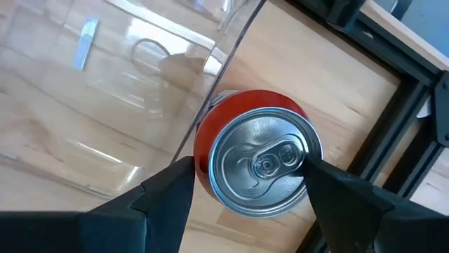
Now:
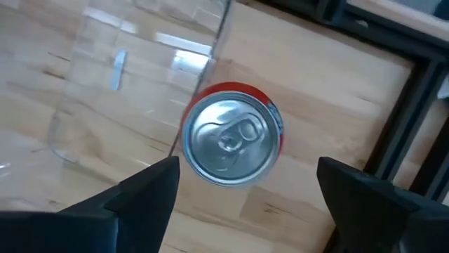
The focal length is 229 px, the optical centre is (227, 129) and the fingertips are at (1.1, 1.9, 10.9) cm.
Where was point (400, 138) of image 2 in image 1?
[380, 152]
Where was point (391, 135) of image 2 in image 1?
[373, 149]
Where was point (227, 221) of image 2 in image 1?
[202, 225]
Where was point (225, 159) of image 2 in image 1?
[257, 187]
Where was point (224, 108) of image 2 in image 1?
[263, 126]
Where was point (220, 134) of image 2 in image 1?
[256, 157]
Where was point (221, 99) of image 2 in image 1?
[260, 114]
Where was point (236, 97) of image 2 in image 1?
[279, 113]
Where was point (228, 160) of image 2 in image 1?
[260, 188]
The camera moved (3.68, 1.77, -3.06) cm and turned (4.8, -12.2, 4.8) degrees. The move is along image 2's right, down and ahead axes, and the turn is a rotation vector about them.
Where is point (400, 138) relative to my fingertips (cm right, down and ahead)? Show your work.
In image 1: (380, 152)
Lens distortion: small
With the camera's turn undone = (380, 152) rotated by (-4.8, 12.2, -4.8) degrees = (469, 160)
Shift in x = 469 - 400 = 69 px
Pixels from centre = 469 - 227 = 242 px
Depth = (focal length · move right - pixels from centre · move ahead) / shift = (229 · 3.68 - 242 · (-3.06)) / 69 = (842.72 - (-740.52)) / 69 = 1583.24 / 69 = 22.9 cm
Right of the camera ≈ 17.5 cm
Down from the camera ≈ 1.0 cm
From the fingertips = (right, down, depth) - fingertips = (17.5, 1.0, 22.9) - (1.1, 1.9, 10.9) = (16.4, -0.9, 12.0) cm
Between the fingers? no
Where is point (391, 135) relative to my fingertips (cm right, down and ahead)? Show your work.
In image 1: (373, 149)
Lens distortion: small
With the camera's turn undone = (373, 149) rotated by (-4.8, 12.2, -4.8) degrees = (458, 157)
Shift in x = 458 - 391 = 67 px
Pixels from centre = 458 - 227 = 231 px
Depth = (focal length · move right - pixels from centre · move ahead) / shift = (229 · 3.68 - 231 · (-3.06)) / 67 = (842.72 - (-706.86)) / 67 = 1549.58 / 67 = 23.1 cm
Right of the camera ≈ 16.8 cm
Down from the camera ≈ 0.7 cm
From the fingertips = (right, down, depth) - fingertips = (16.8, 0.7, 23.1) - (1.1, 1.9, 10.9) = (15.7, -1.2, 12.2) cm
Between the fingers? no
